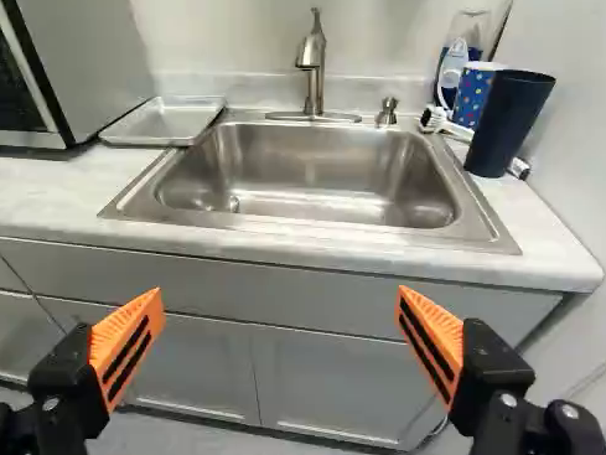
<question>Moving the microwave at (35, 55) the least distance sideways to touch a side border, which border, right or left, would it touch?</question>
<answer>left</answer>
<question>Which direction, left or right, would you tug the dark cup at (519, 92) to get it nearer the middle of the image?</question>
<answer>left</answer>
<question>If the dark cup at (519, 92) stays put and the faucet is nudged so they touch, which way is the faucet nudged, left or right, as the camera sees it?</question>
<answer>right</answer>
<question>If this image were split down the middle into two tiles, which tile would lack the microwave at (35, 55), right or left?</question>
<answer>right</answer>
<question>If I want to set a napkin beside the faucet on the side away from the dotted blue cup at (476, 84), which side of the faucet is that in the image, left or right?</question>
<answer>left</answer>
